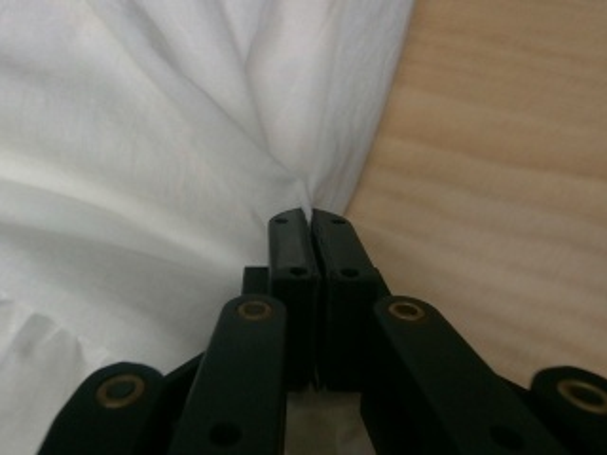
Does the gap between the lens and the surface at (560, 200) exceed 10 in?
No.

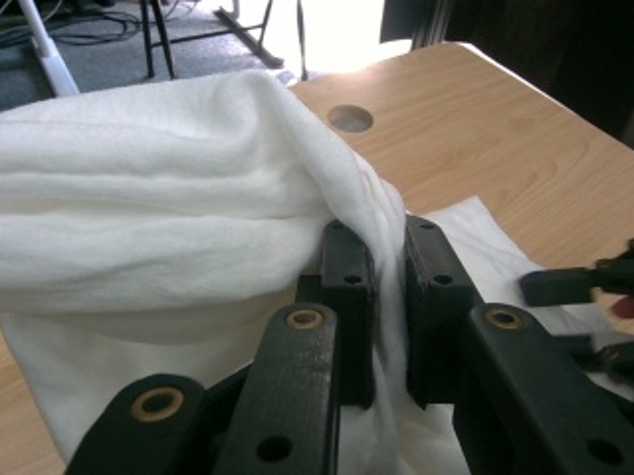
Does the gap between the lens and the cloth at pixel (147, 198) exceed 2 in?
Yes.

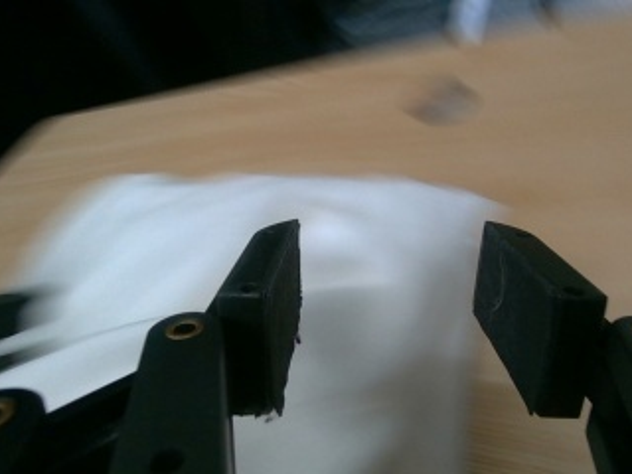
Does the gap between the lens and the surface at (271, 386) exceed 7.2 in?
No.

